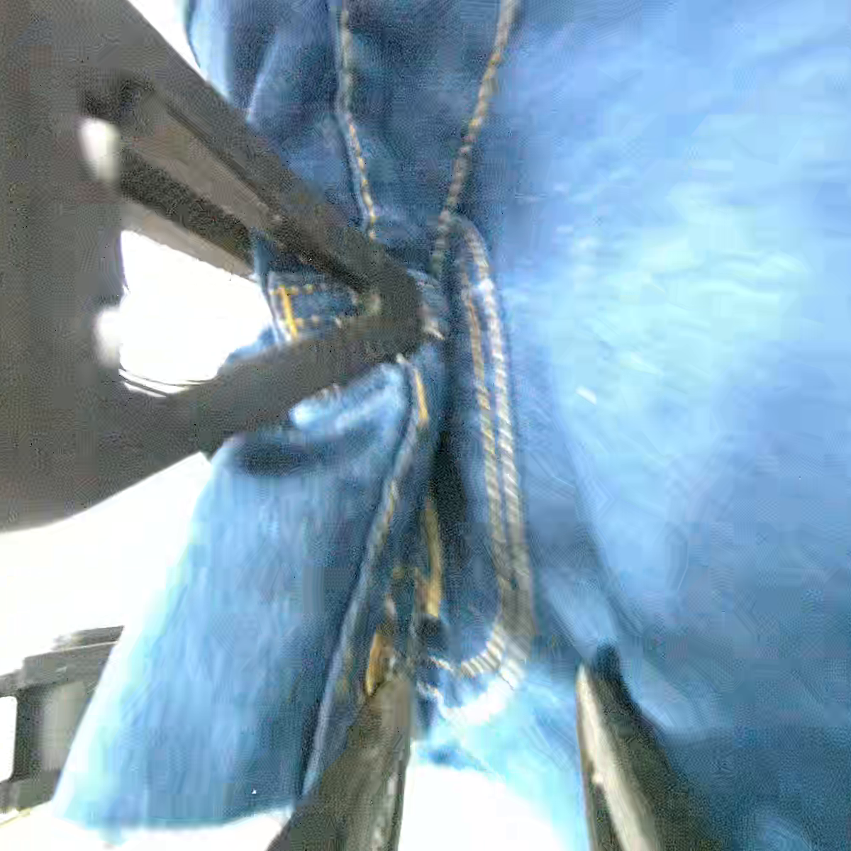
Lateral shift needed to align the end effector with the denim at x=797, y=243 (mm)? right 37
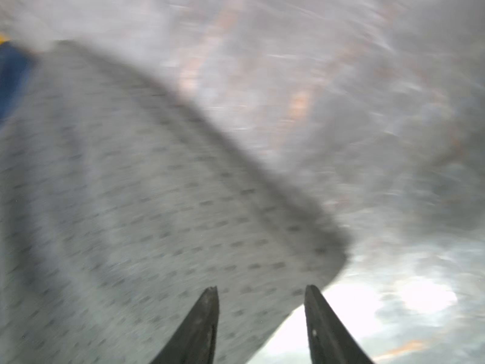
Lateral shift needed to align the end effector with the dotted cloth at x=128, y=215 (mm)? left 134
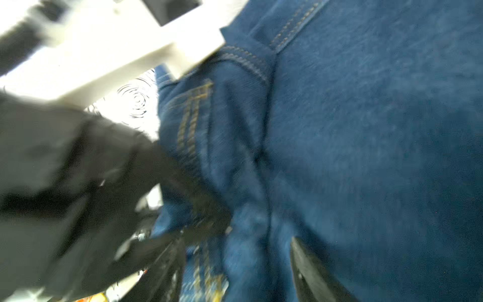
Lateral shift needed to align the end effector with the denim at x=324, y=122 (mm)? right 46
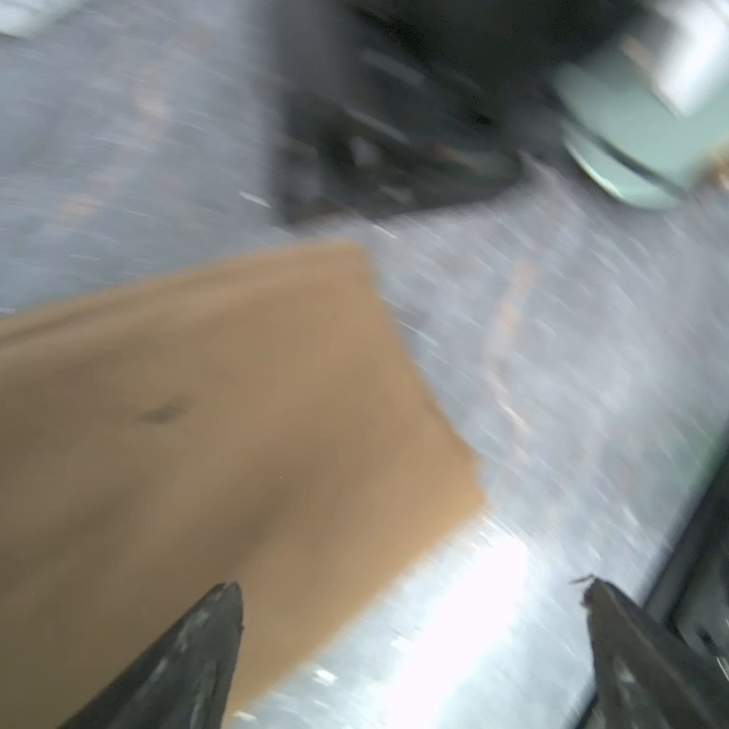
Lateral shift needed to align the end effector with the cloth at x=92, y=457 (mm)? left 157
